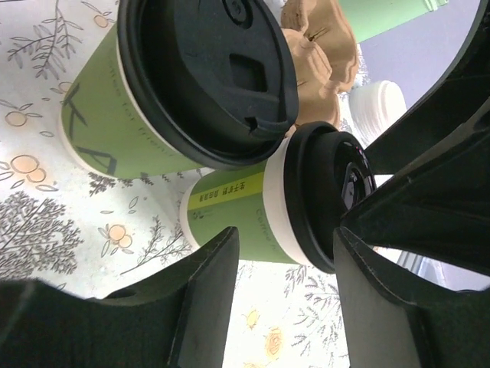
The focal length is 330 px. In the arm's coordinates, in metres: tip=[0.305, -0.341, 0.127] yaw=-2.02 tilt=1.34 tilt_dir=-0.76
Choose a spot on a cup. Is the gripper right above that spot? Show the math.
Cup: pixel (284, 198)
Where the gripper would land: (147, 249)
Error right in the picture ≈ 0.007 m
Error up in the picture ≈ 0.018 m
Picture right, in the arm's axes = (cos(yaw), sin(yaw)) = (cos(-2.02), sin(-2.02)) = (-0.434, -0.901)
Picture up, in the arm's axes = (-sin(yaw), cos(yaw)) = (0.901, -0.434)
Move = error right · picture right + error up · picture up = 0.007 · (-0.434, -0.901) + 0.018 · (0.901, -0.434) = (0.013, -0.014) m
Goal = tip + move = (0.305, -0.341) + (0.013, -0.014) = (0.318, -0.355) m
Distance to move = √(0.013² + (-0.014)²) = 0.019 m
Lined up (within 0.02 m)? 0.019 < 0.02, so yes
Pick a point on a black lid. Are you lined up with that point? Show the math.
Black lid: pixel (207, 59)
Where the gripper would land: (147, 249)
Error right in the picture ≈ -0.056 m, ignoring height (the point only appears right of the landing spot because of the viewpoint)
Error up in the picture ≈ 0.053 m
Picture right, in the arm's axes = (cos(yaw), sin(yaw)) = (cos(-2.02), sin(-2.02)) = (-0.434, -0.901)
Picture up, in the arm's axes = (-sin(yaw), cos(yaw)) = (0.901, -0.434)
Move = error right · picture right + error up · picture up = -0.056 · (-0.434, -0.901) + 0.053 · (0.901, -0.434) = (0.072, 0.027) m
Goal = tip + move = (0.305, -0.341) + (0.072, 0.027) = (0.377, -0.314) m
Distance to move = √(0.072² + 0.027²) = 0.077 m
Lined up (within 0.02 m)? 0.077 ≥ 0.02, so no
